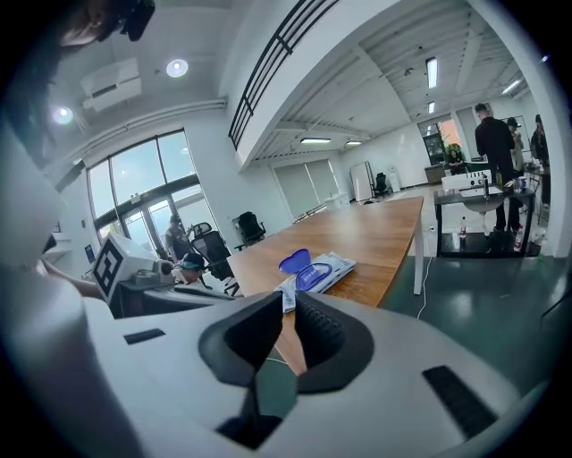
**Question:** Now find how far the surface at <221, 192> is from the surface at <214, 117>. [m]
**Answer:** 2.58

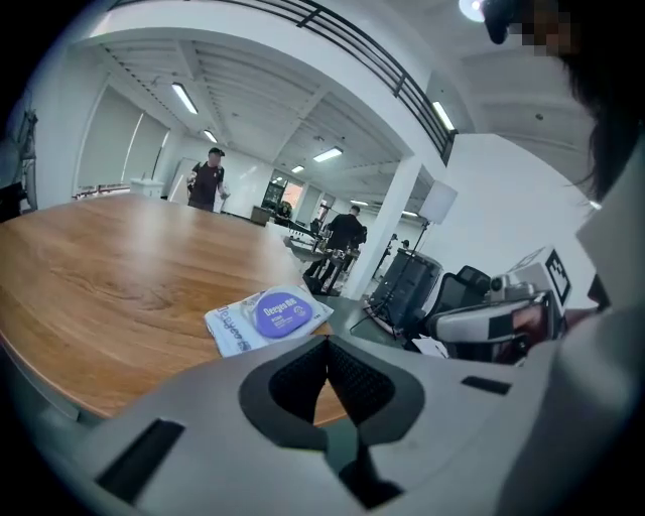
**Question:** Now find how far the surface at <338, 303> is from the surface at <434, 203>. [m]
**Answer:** 1.69

